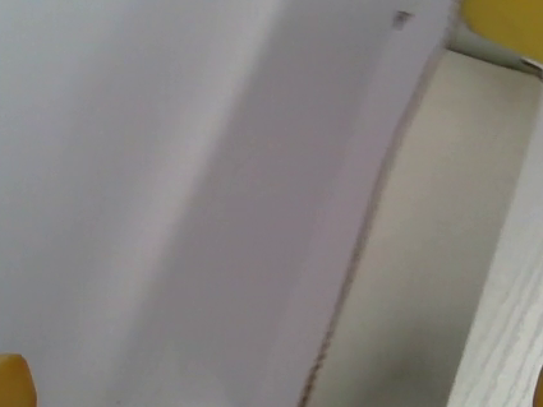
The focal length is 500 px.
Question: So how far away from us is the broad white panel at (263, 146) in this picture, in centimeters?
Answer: ~23.8 centimeters

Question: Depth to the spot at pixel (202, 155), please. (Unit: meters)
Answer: ~0.242 meters

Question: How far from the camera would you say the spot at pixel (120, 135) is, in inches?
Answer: ~9.8 inches

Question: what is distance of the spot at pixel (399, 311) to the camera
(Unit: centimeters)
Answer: ~13.1 centimeters

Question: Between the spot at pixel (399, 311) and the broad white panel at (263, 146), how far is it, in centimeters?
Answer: ~12.6 centimeters

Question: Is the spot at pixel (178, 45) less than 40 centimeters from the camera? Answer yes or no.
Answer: yes

